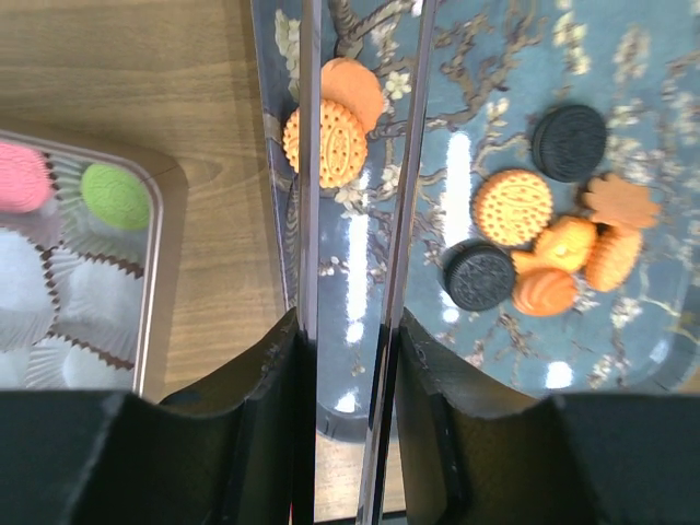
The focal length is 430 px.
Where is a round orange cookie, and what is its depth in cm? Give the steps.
Position in the image: (514, 201)
Endpoints: (485, 234), (540, 178)
Apparent size = √((540 - 485)² + (234 - 178)²) = 78 px
Physical size ≈ 4.7 cm
Depth = focal length · physical size / apparent size = 430 · 4.7 / 78 = 25.9 cm
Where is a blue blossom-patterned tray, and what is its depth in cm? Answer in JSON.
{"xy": [511, 59], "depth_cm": 24.8}
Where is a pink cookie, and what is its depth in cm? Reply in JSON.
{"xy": [25, 183], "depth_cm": 23.3}
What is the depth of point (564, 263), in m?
0.276
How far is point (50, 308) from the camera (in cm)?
24.2
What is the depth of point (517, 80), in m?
0.252
